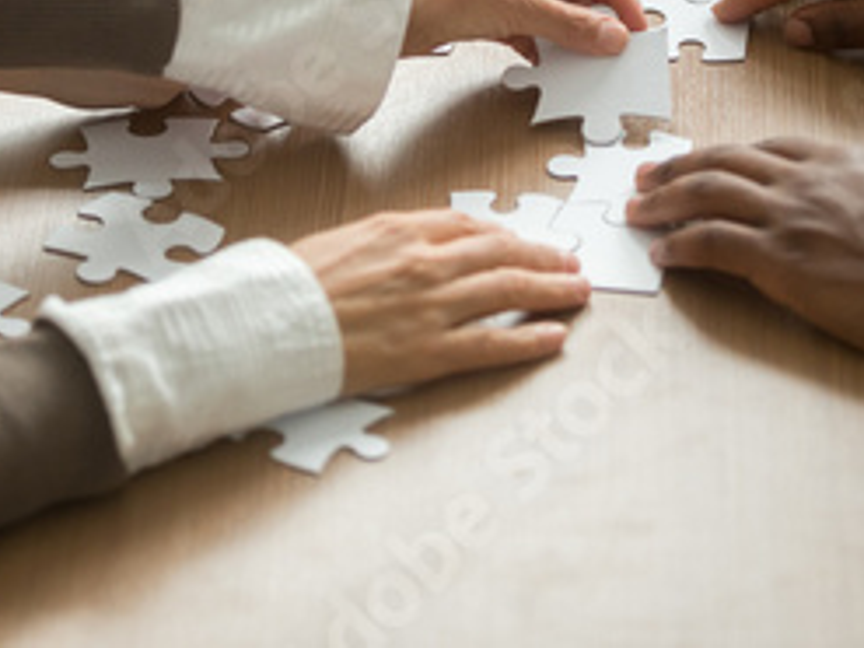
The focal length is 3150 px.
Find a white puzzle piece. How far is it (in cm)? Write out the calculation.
Location: (148, 155)
Endpoints: (54, 162), (250, 148)
Apparent span = sqrt((250 - 54)^2 + (162 - 148)^2) = 196 px
Actual span ≈ 7.8 cm
Depth = focal length * actual span / apparent span = 3150 * 7.8 / 196 = 125.4 cm
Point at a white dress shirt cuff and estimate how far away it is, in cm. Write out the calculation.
Location: (208, 352)
Endpoints: (96, 376), (334, 320)
Apparent span = sqrt((334 - 96)^2 + (376 - 320)^2) = 244 px
Actual span ≈ 8.7 cm
Depth = focal length * actual span / apparent span = 3150 * 8.7 / 244 = 112.3 cm
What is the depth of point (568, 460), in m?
1.114
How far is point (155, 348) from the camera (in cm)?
111.6
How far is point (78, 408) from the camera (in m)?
1.101
